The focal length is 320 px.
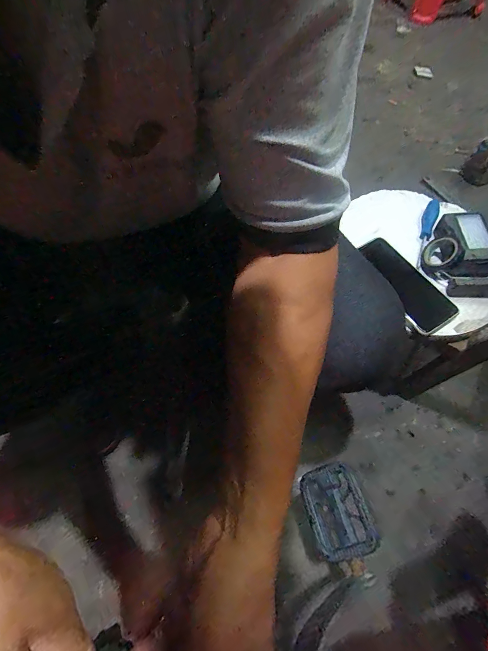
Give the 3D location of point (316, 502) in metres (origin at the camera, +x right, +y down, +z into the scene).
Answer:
(0.086, 0.208, 0.385)

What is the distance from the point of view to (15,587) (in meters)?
0.18

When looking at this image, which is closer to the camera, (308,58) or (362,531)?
(308,58)

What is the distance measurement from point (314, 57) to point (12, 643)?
32.1cm

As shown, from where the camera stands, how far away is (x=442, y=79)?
1.20 meters

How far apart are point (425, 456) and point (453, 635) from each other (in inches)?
9.46

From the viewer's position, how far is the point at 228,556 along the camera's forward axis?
21.3 centimetres

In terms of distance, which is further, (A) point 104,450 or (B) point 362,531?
(A) point 104,450

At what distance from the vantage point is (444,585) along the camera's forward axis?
1.607 feet

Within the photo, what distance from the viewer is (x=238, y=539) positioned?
0.713ft

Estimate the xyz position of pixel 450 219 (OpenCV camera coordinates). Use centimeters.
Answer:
(32.2, -16.5, 49.9)

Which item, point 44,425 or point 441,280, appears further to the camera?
point 44,425

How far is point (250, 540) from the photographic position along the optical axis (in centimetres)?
21.4

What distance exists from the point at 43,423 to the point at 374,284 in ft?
2.15

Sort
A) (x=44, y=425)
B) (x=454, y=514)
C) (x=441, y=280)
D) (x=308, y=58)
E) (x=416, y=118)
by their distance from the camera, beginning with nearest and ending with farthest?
1. (x=308, y=58)
2. (x=441, y=280)
3. (x=454, y=514)
4. (x=44, y=425)
5. (x=416, y=118)

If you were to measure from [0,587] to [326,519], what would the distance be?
309 mm

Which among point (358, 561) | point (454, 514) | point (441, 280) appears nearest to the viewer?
point (358, 561)

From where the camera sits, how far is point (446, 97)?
3.763 ft

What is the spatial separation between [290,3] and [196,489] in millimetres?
608

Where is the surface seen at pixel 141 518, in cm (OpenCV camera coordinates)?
(-16.9, 31.9, 54.5)

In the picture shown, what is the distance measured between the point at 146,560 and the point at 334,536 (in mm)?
310

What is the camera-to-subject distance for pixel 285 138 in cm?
17.1

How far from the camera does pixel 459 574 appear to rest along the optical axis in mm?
493
